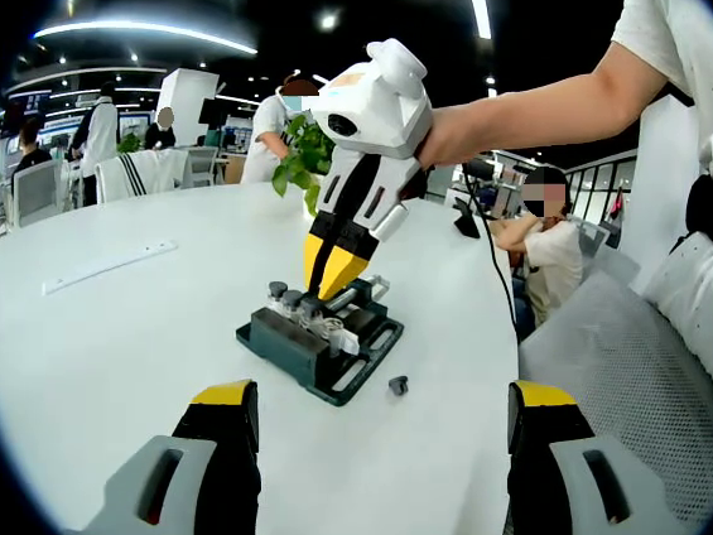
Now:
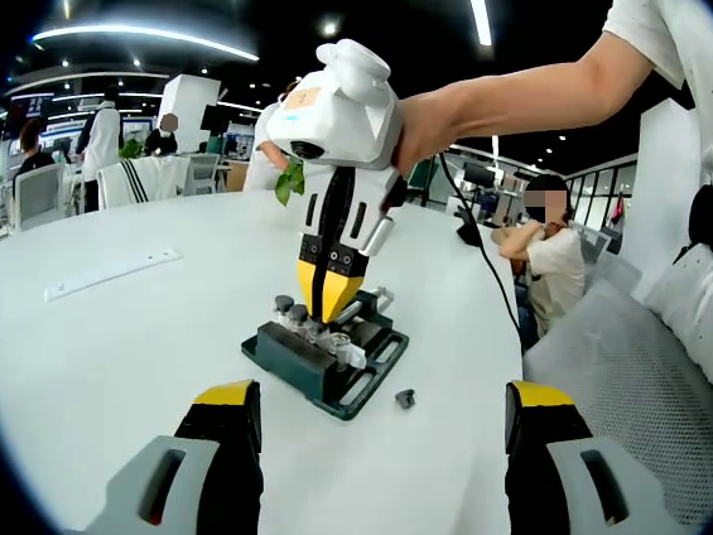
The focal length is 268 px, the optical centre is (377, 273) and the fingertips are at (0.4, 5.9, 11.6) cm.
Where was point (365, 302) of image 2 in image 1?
[360, 289]
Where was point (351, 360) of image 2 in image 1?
[344, 345]
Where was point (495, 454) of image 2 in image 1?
[496, 453]
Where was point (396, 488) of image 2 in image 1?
[390, 477]
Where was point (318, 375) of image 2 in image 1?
[311, 360]
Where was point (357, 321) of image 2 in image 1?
[352, 308]
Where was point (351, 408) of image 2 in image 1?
[344, 394]
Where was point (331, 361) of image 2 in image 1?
[323, 346]
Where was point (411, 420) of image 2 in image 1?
[405, 408]
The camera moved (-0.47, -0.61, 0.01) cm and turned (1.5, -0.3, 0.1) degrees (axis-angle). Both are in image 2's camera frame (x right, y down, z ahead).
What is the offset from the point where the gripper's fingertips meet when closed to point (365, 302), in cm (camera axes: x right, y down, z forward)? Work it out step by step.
In image 1: (360, 289)
Lens distortion: small
With the camera's turn undone = (360, 289) rotated by (-1.5, 0.3, -0.1) degrees = (361, 296)
Parallax in y = 296 - 302 = -6 px, too small to triangulate
Estimated depth: about 32.3 cm
Right of the camera = (x - centre x) * depth / focal length = (365 - 377) * 32.3 / 268 = -1.4 cm
Down from the camera = (y - centre y) * depth / focal length = (302 - 273) * 32.3 / 268 = 3.5 cm
Offset = (right, down, depth) - fingertips = (-1.4, 3.5, 32.3) - (0.4, 5.9, 11.6) = (-1.8, -2.4, 20.7) cm
Is that point where the fingertips would close? no
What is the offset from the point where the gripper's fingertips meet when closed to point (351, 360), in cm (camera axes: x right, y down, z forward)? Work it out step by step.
In image 1: (344, 345)
Lens distortion: small
With the camera's turn undone = (344, 345) rotated by (-1.5, 0.3, -0.1) degrees = (345, 353)
Parallax in y = 353 - 360 = -7 px, too small to triangulate
Estimated depth: about 22.9 cm
Right of the camera: about -2.4 cm
Down from the camera: about 7.8 cm
Offset = (right, down, depth) - fingertips = (-2.4, 7.8, 22.9) - (0.4, 5.9, 11.6) = (-2.8, 1.9, 11.3) cm
Is that point where the fingertips would close? no
